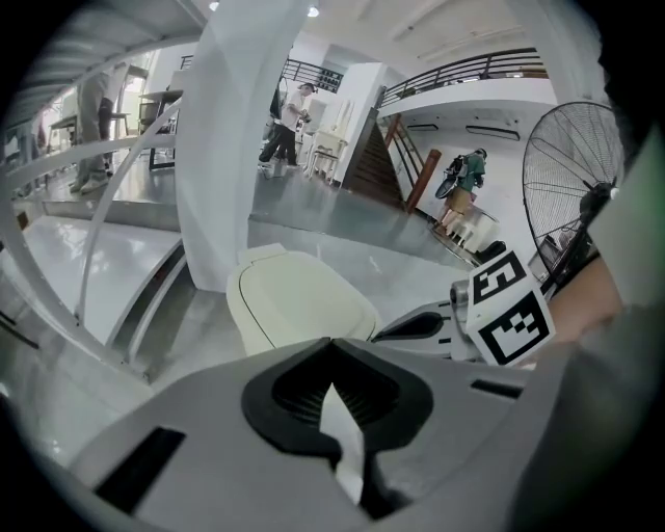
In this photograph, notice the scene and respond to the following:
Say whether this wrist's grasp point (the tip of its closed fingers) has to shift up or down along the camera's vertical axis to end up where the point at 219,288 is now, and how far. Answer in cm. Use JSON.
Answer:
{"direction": "down", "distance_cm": 6.3}

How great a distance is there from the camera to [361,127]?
1.776 metres

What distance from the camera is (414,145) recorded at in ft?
8.837

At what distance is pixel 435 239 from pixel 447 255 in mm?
483

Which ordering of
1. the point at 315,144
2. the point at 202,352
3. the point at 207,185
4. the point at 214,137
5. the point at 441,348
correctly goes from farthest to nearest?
the point at 315,144
the point at 202,352
the point at 207,185
the point at 214,137
the point at 441,348

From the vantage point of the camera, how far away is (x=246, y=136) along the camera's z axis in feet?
1.126

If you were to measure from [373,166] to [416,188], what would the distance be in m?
0.991

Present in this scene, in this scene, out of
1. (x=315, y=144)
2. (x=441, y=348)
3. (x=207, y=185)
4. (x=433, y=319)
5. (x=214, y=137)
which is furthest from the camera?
(x=315, y=144)

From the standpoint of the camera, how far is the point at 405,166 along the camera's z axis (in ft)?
9.684

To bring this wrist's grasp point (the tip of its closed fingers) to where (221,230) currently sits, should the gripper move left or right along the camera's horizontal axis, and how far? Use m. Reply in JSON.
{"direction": "left", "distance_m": 0.388}

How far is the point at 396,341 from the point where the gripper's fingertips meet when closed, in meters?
0.100

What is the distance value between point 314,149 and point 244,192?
7.545ft

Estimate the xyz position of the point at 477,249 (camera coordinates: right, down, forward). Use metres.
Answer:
(2.731, -0.251, 2.312)

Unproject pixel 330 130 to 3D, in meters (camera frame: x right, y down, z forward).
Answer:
(-0.024, -2.861, 2.767)

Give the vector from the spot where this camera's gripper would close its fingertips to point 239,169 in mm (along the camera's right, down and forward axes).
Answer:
(-281, -330, 273)

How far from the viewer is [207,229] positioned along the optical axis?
0.454 m

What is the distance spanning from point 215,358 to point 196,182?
612mm

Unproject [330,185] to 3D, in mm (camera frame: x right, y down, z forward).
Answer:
(-17, -1205, 2271)

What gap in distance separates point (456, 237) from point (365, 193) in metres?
2.080

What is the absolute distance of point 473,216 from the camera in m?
2.286

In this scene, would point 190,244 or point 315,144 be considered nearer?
point 190,244

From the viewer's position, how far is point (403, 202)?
2.886 meters

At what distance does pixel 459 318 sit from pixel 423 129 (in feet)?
18.213

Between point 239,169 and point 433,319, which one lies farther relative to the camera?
point 239,169

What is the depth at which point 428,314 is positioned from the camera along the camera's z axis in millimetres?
173

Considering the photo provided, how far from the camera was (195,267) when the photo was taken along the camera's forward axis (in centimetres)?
53.6
